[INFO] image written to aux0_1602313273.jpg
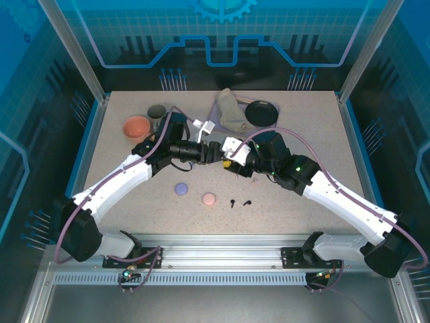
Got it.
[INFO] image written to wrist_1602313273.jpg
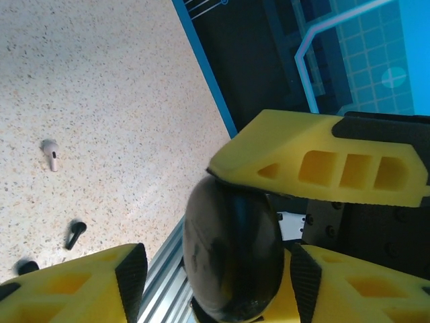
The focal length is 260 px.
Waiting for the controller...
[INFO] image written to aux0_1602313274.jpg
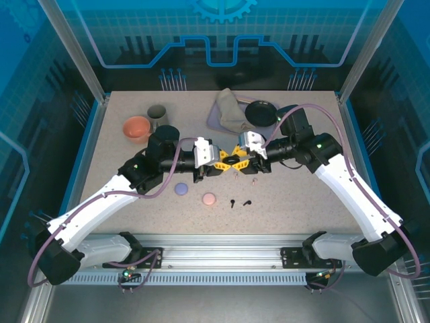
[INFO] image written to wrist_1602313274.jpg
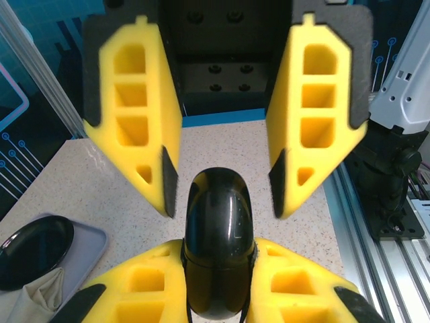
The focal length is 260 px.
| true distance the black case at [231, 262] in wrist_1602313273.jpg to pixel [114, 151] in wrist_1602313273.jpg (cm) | 33.9 |
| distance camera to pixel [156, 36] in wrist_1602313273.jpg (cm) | 50.3 |
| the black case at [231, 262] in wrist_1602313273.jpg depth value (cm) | 7.2 |
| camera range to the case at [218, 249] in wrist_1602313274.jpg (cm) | 6.7 |
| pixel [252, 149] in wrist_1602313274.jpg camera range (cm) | 59.8 |
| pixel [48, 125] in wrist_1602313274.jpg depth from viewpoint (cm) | 74.1 |
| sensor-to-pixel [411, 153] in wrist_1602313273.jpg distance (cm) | 7.9 |
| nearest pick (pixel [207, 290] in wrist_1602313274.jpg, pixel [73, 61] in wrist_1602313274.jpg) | pixel [207, 290] in wrist_1602313274.jpg |
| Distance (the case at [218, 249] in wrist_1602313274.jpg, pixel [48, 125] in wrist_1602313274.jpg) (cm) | 83.5 |
